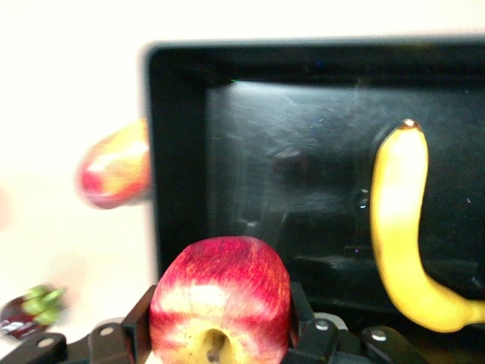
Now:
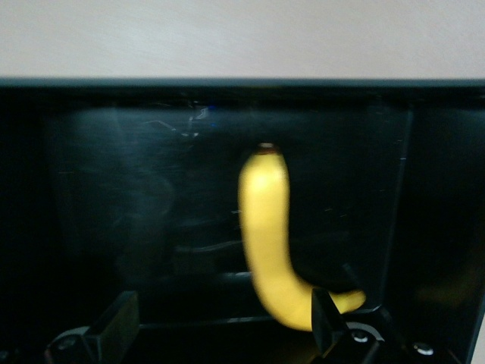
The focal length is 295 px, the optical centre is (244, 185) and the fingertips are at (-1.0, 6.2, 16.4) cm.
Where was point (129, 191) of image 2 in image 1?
[265, 160]
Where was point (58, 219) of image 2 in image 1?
[205, 177]
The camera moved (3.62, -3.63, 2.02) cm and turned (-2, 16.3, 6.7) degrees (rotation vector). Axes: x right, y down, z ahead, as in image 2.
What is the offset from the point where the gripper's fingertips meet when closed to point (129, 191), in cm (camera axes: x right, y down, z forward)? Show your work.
Same point in image 1: (265, 160)
Lens distortion: small
With the camera's turn undone = (265, 160) rotated by (2, -16.3, -6.7) degrees = (176, 152)
Shift in x = 176 − 129 = 47 px
Pixels from centre = 176 − 244 = -68 px
Depth = (focal length × move right − pixels from centre × move ahead) ÷ shift = (295 × 3.62 − (-68) × 2.02) ÷ 47 = (1067.9 − (-137.36)) ÷ 47 = 1205.26 ÷ 47 = 25.6 cm
Right of the camera = (x − centre x) × depth ÷ focal length = (129 − 244) × 25.6 ÷ 295 = -10.0 cm
Down from the camera = (y − centre y) × depth ÷ focal length = (191 − 185) × 25.6 ÷ 295 = 0.5 cm
Offset = (right, down, depth) − fingertips = (-10.0, 0.5, 25.6) − (-1.0, 6.2, 16.4) = (-9.0, -5.7, 9.2) cm
Would closing now pinch that exact spot? no
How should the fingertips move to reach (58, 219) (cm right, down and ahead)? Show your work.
Same point in image 1: (205, 177)
Lens distortion: small
With the camera's turn undone = (205, 177) rotated by (2, -16.3, -6.7) degrees = (112, 176)
Shift in x = 112 − 58 = 54 px
Pixels from centre = 112 − 244 = -132 px
Depth = (focal length × move right − pixels from centre × move ahead) ÷ shift = (295 × 3.62 − (-132) × 2.02) ÷ 54 = (1067.9 − (-266.64)) ÷ 54 = 1334.54 ÷ 54 = 24.7 cm
Right of the camera ≈ -15.7 cm
Down from the camera ≈ 2.9 cm
Offset = (right, down, depth) − fingertips = (-15.7, 2.9, 24.7) − (-1.0, 6.2, 16.4) = (-14.7, -3.3, 8.3) cm
Would closing now pinch that exact spot? no
